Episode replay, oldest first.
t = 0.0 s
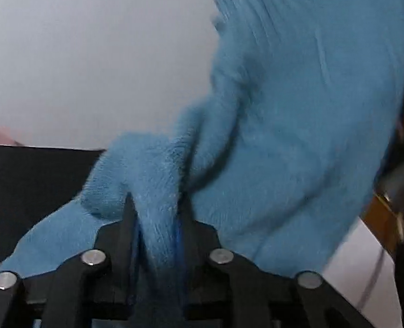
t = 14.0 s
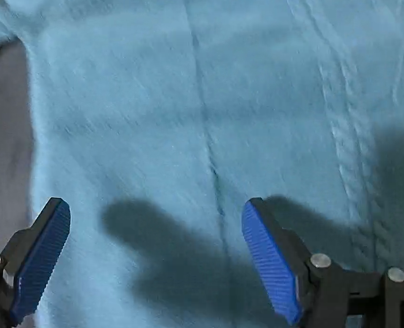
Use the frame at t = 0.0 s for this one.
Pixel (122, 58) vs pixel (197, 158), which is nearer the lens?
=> Pixel (197, 158)
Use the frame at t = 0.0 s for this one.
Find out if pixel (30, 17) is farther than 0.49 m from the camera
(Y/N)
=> Y
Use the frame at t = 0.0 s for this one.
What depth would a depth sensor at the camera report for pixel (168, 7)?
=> 0.936 m
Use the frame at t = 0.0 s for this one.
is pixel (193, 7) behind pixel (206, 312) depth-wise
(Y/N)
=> Y
